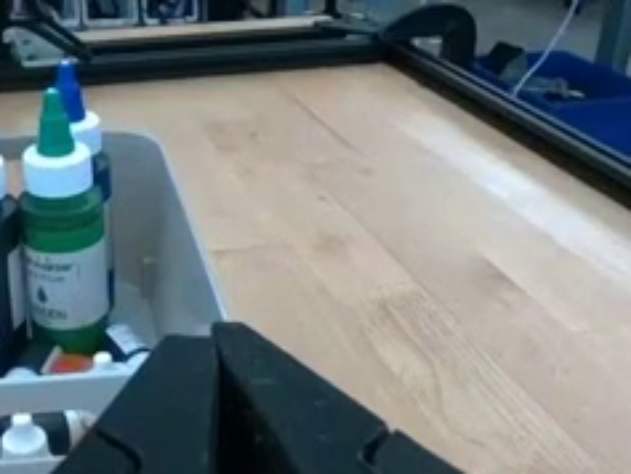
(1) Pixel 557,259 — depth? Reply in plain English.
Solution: It's 50 cm away.
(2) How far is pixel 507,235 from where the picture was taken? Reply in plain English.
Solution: Maybe 52 cm.
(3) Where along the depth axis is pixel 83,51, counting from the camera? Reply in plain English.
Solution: Estimated at 71 cm.
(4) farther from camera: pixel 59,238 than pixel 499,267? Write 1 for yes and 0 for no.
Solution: 0
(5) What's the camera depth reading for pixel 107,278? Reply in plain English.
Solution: Estimated at 36 cm.
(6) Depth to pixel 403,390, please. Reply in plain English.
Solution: About 38 cm from the camera.
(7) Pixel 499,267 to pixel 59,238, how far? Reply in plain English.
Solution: My estimate is 25 cm.
